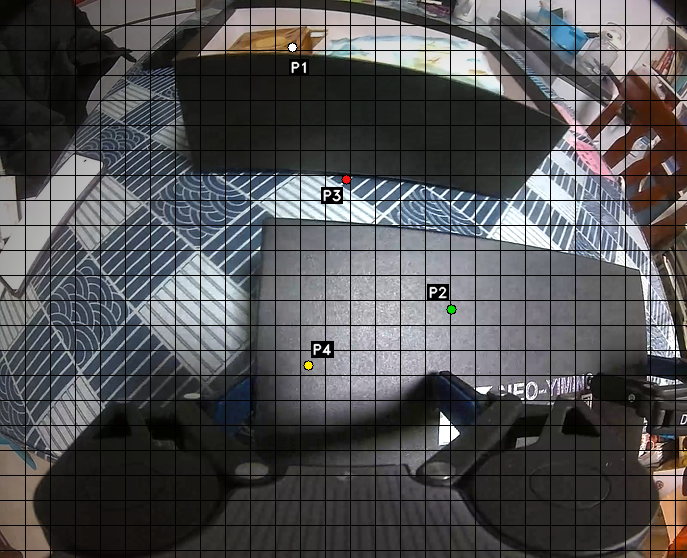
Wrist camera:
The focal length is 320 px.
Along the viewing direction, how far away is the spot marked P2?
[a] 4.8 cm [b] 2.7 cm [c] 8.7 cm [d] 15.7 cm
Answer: d
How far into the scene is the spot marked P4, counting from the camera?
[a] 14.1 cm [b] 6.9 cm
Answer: a
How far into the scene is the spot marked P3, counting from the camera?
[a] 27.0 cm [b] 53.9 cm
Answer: a
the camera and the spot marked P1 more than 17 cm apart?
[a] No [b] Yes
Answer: b
